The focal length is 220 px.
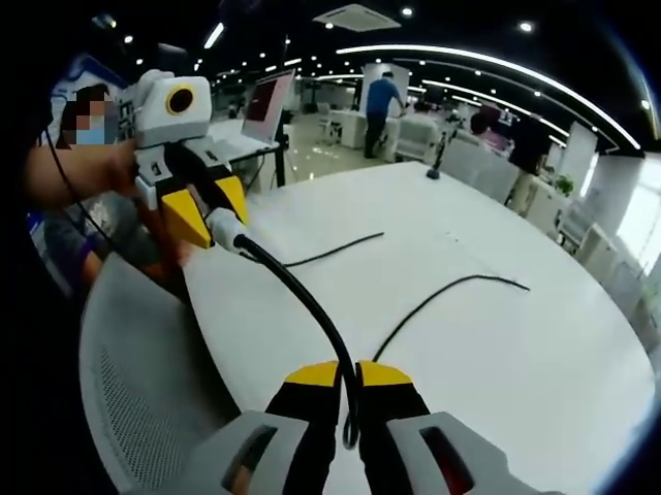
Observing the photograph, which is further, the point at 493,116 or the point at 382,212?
the point at 493,116

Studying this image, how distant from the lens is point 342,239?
1.619 feet

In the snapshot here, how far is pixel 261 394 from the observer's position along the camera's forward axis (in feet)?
0.75

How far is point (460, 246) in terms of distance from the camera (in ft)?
1.71

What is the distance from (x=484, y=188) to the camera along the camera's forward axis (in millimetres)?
994

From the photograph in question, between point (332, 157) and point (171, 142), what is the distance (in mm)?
3703

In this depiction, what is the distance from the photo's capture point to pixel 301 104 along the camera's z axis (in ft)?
16.33

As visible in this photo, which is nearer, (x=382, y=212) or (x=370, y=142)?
(x=382, y=212)

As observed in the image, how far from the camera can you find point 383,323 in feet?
1.10

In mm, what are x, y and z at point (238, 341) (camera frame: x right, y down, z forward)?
(-152, 129, 282)

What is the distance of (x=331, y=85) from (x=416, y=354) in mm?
6590

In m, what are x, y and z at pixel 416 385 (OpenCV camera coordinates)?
(0.108, 0.183, 0.255)

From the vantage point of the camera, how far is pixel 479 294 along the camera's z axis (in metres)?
0.40

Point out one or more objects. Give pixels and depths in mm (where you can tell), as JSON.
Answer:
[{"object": "cable", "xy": [310, 299]}, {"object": "gland", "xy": [221, 228], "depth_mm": 114}]

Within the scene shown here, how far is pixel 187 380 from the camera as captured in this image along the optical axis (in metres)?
0.21

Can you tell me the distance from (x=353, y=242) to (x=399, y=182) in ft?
1.56

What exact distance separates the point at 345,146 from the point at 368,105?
3.740 ft
